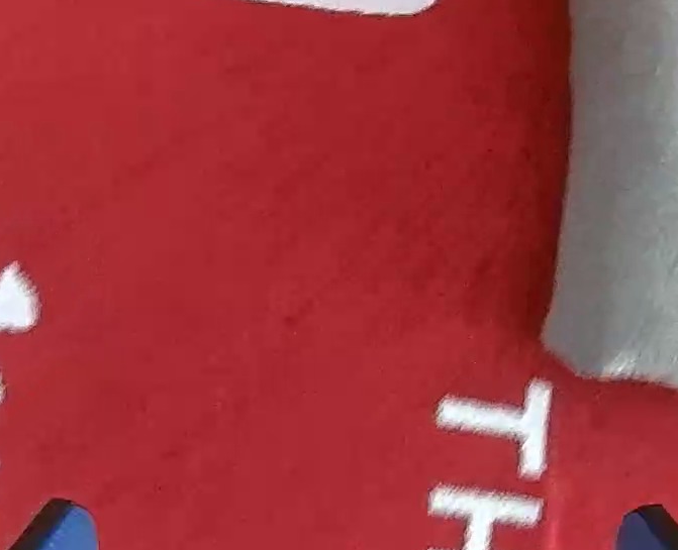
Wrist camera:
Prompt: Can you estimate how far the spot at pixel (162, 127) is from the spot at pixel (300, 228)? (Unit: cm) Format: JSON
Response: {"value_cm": 6.1}

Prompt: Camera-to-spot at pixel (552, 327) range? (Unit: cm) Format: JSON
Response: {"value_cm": 19.9}

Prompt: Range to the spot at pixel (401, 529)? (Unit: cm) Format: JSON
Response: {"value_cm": 19.3}

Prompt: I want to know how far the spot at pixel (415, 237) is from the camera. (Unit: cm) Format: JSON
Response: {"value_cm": 21.4}

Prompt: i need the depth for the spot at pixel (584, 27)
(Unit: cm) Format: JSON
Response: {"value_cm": 22.1}

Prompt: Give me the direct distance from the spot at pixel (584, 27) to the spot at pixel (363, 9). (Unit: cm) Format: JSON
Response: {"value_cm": 8.9}

